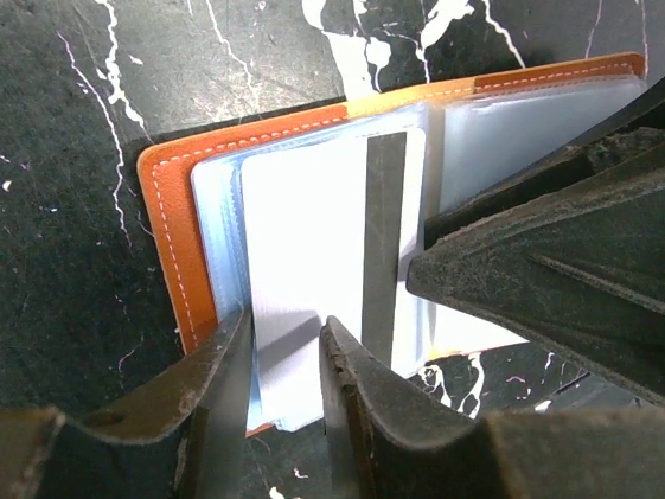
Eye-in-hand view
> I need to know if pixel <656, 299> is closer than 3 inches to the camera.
no
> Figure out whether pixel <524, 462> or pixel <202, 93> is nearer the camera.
Pixel <524, 462> is closest.
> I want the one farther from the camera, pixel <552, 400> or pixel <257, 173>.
Looks like pixel <552, 400>.
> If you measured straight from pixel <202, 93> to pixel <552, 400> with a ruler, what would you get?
It's about 9.2 inches.
